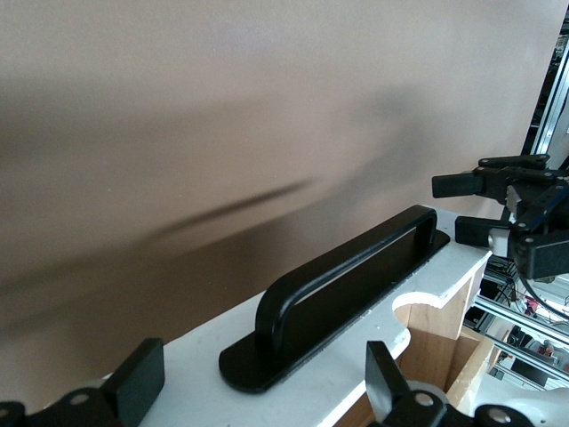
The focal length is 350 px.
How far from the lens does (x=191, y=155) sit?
26.3 cm

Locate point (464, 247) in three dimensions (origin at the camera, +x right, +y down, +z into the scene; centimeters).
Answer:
(14.9, 2.5, 28.8)

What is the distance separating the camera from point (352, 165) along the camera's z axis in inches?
17.08

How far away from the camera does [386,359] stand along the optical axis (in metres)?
0.129

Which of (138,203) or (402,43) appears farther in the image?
(402,43)

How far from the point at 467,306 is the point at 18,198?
0.397m

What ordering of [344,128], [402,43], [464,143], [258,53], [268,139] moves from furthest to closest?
[464,143] > [402,43] > [344,128] > [268,139] > [258,53]

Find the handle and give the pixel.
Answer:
(347, 276)

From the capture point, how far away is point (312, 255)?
1.428ft

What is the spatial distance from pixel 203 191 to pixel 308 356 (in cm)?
16.4

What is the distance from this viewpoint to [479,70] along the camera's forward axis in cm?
64.6

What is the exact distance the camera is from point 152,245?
263 mm

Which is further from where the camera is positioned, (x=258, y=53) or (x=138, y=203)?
(x=258, y=53)

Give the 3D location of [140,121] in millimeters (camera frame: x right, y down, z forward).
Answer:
(-97, -64, 227)

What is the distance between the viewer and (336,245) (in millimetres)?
469

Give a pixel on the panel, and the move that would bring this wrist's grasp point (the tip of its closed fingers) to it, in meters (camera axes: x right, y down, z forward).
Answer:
(196, 366), offset (-0.033, 0.008, -0.003)

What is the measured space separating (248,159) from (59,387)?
8.82 inches

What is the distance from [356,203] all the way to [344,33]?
213 millimetres

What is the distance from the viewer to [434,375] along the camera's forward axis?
0.387 meters
